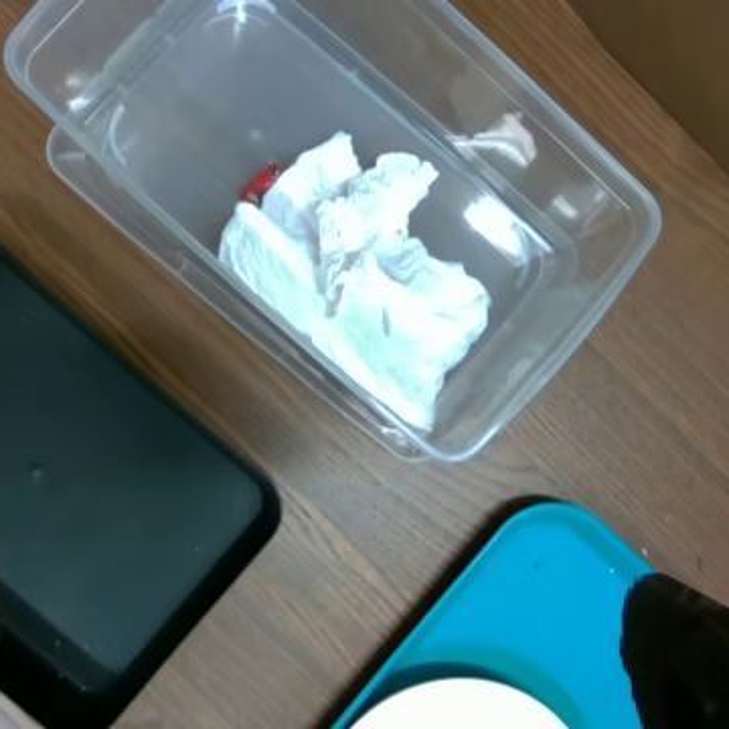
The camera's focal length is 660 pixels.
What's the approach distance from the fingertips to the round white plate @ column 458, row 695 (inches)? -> Along the gripper's pointing direction, the round white plate @ column 458, row 695 lies ahead of the fingertips by 8.3in.
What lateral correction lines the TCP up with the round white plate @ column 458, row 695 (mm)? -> The lateral offset of the round white plate @ column 458, row 695 from the gripper fingertips is 92mm right.
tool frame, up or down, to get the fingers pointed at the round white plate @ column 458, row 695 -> In gripper coordinates, pointing straight at the round white plate @ column 458, row 695 requires the gripper to move down.
